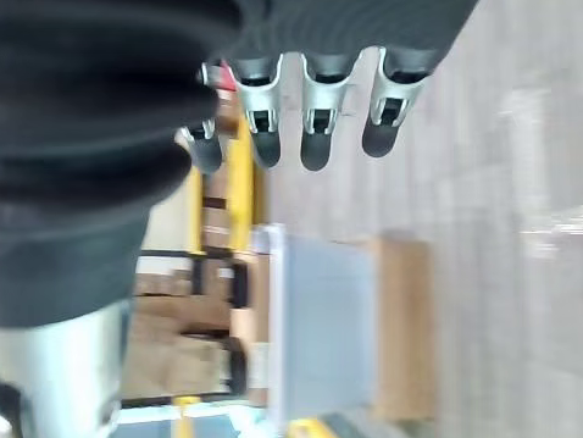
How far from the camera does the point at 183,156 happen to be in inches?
3.45

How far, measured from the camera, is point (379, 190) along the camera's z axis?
4.694ft

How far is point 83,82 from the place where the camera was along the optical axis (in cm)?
5.9

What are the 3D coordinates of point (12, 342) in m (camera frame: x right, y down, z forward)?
(-0.062, 0.027, 0.080)

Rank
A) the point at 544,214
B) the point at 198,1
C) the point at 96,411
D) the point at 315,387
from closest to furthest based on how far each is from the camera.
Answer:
1. the point at 198,1
2. the point at 96,411
3. the point at 544,214
4. the point at 315,387

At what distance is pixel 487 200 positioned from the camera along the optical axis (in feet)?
3.226

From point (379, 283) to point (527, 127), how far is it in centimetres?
52.3

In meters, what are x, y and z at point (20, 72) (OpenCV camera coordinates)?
(-0.040, -0.022, 0.054)

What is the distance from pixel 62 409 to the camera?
98mm

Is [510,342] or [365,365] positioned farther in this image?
[365,365]

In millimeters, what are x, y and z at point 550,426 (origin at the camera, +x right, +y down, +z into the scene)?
(513, 413, 801)

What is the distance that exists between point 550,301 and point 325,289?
502 millimetres

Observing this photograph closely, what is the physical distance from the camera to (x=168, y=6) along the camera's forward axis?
0.195ft

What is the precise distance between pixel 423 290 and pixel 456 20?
1152mm

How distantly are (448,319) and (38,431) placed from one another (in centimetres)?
111.6

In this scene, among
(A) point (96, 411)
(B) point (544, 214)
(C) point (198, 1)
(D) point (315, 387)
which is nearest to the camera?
(C) point (198, 1)

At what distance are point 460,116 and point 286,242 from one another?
1.898ft

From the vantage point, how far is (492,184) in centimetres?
97.3

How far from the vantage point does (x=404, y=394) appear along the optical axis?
1128 millimetres

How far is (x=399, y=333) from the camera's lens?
1136mm

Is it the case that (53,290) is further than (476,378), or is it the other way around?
(476,378)

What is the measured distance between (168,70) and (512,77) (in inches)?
41.49

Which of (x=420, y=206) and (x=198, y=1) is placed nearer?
(x=198, y=1)
